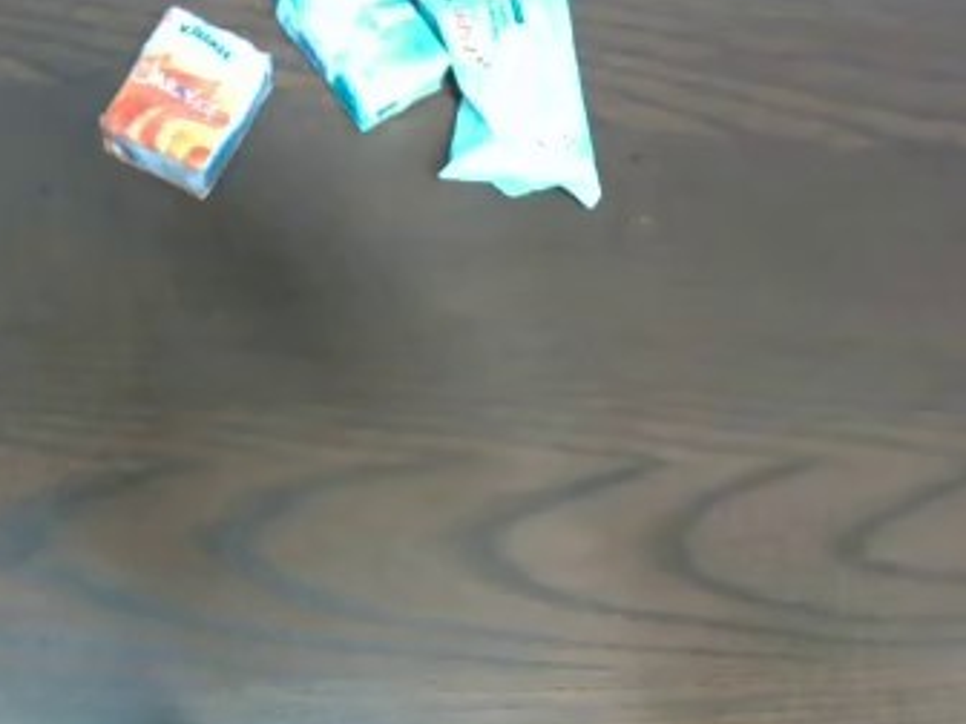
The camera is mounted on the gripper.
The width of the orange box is 0.056 meters.
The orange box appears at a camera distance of 0.421 meters.
